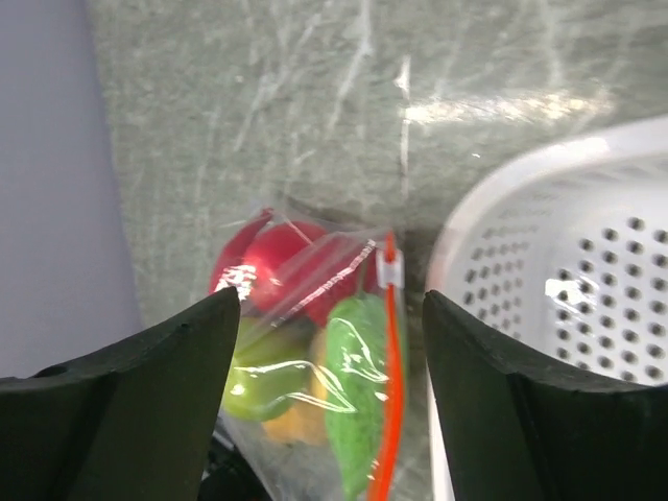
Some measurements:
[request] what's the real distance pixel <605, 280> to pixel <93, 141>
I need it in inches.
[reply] I get 26.2 in.
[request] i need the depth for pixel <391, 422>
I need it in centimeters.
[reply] About 20.4 cm from the camera.
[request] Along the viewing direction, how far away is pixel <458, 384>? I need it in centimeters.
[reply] I'd estimate 10.1 cm.
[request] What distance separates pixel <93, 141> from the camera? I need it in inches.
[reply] Approximately 23.8 in.
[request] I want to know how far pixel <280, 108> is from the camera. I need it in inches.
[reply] Roughly 13.7 in.
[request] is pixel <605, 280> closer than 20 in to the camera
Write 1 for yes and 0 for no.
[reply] 1
